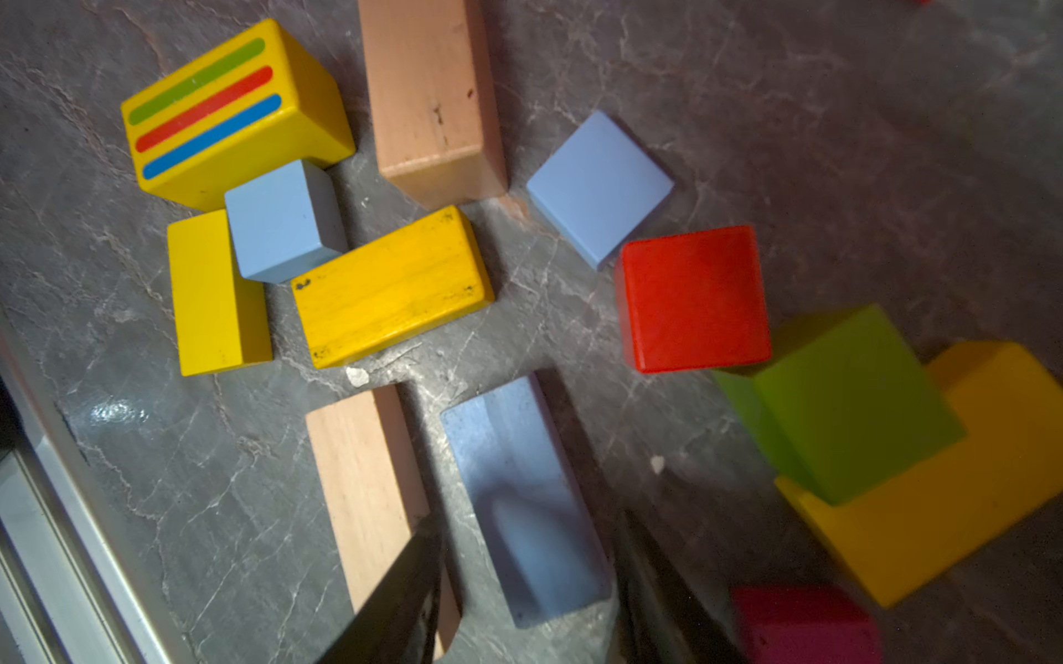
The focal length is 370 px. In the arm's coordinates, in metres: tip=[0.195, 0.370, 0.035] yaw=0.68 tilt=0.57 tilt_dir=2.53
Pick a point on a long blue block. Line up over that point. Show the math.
Long blue block: pixel (506, 455)
Going straight down, the gripper lands at: (532, 523)
Error right in the image: about -0.008 m
Error up in the image: about 0.017 m
Image right, in the arm's axes = (cos(yaw), sin(yaw)) = (cos(0.68), sin(0.68)) = (0.778, 0.629)
Image up, in the arm's axes = (-sin(yaw), cos(yaw)) = (-0.629, 0.778)
Move = error right * image right + error up * image up = -0.008 * (0.778, 0.629) + 0.017 * (-0.629, 0.778) = (-0.017, 0.008) m
Target = tip + move = (0.195, 0.370) + (-0.017, 0.008) = (0.178, 0.378) m
Length of the move = sqrt((-0.017)^2 + 0.008^2) = 0.019 m
Lined up to begin with (within 0.02 m)? 0.019 < 0.02, so yes
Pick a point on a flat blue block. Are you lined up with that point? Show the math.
Flat blue block: pixel (598, 186)
Going straight down, the gripper lands at: (532, 523)
Error right in the image: about 0.019 m
Error up in the image: about 0.087 m
Image right, in the arm's axes = (cos(yaw), sin(yaw)) = (cos(0.68), sin(0.68)) = (0.778, 0.629)
Image up, in the arm's axes = (-sin(yaw), cos(yaw)) = (-0.629, 0.778)
Move = error right * image right + error up * image up = 0.019 * (0.778, 0.629) + 0.087 * (-0.629, 0.778) = (-0.040, 0.080) m
Target = tip + move = (0.195, 0.370) + (-0.040, 0.080) = (0.155, 0.450) m
Length of the move = sqrt((-0.040)^2 + 0.080^2) = 0.089 m
Lined up (within 0.02 m)? 0.089 >= 0.02, so no
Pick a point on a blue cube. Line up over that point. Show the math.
Blue cube: pixel (282, 221)
Going straight down, the gripper lands at: (532, 523)
Error right in the image: about -0.081 m
Error up in the image: about 0.082 m
Image right, in the arm's axes = (cos(yaw), sin(yaw)) = (cos(0.68), sin(0.68)) = (0.778, 0.629)
Image up, in the arm's axes = (-sin(yaw), cos(yaw)) = (-0.629, 0.778)
Move = error right * image right + error up * image up = -0.081 * (0.778, 0.629) + 0.082 * (-0.629, 0.778) = (-0.115, 0.013) m
Target = tip + move = (0.195, 0.370) + (-0.115, 0.013) = (0.080, 0.383) m
Length of the move = sqrt((-0.115)^2 + 0.013^2) = 0.116 m
Lined up to begin with (within 0.02 m)? 0.116 >= 0.02, so no
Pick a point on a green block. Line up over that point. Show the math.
Green block: pixel (851, 403)
Going straight down, the gripper lands at: (532, 523)
Error right in the image: about 0.070 m
Error up in the image: about 0.034 m
Image right, in the arm's axes = (cos(yaw), sin(yaw)) = (cos(0.68), sin(0.68)) = (0.778, 0.629)
Image up, in the arm's axes = (-sin(yaw), cos(yaw)) = (-0.629, 0.778)
Move = error right * image right + error up * image up = 0.070 * (0.778, 0.629) + 0.034 * (-0.629, 0.778) = (0.033, 0.070) m
Target = tip + move = (0.195, 0.370) + (0.033, 0.070) = (0.228, 0.440) m
Length of the move = sqrt(0.033^2 + 0.070^2) = 0.077 m
Lined up to begin with (within 0.02 m)? 0.077 >= 0.02, so no
